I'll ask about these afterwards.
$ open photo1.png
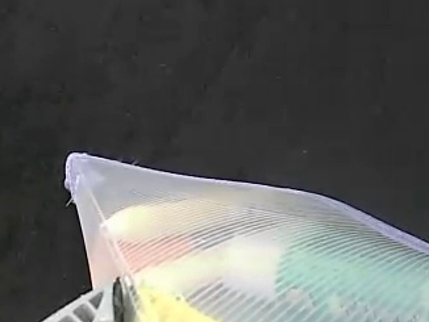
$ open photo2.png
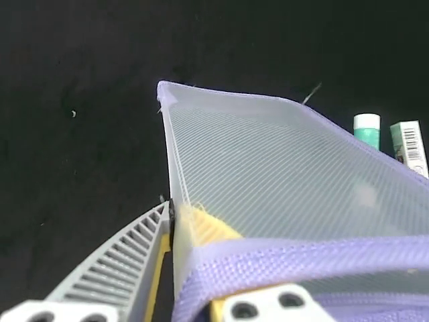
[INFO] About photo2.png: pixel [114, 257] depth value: 9.4cm
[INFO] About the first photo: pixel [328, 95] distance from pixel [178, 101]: 8.0cm
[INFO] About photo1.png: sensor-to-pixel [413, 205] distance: 32.2cm
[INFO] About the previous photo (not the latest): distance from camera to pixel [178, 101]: 29.7cm
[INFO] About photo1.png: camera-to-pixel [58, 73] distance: 28.4cm
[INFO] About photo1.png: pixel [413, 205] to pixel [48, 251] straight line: 19.0cm
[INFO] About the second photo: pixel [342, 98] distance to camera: 27.3cm
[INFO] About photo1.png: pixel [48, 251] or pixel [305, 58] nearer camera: pixel [48, 251]
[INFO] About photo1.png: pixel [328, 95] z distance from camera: 31.8cm
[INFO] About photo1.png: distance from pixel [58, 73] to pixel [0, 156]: 4.8cm
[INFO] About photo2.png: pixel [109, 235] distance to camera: 26.5cm
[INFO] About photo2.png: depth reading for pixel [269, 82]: 27.7cm
